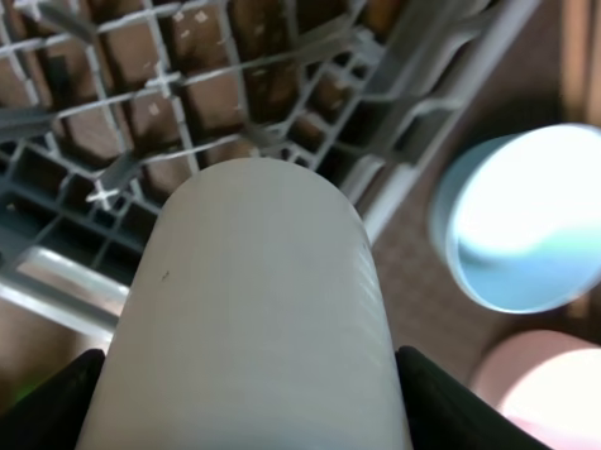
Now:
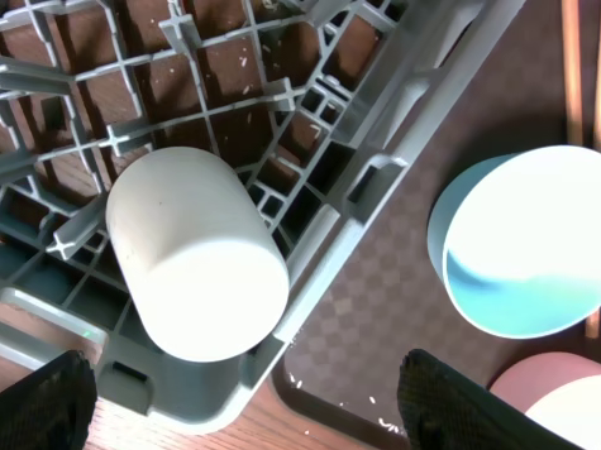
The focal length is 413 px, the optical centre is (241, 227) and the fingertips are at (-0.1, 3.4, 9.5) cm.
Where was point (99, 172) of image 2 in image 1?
[121, 132]
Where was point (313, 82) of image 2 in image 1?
[343, 38]
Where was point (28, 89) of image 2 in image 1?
[60, 32]
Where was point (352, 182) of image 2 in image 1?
[394, 132]
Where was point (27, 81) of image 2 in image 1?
[61, 21]
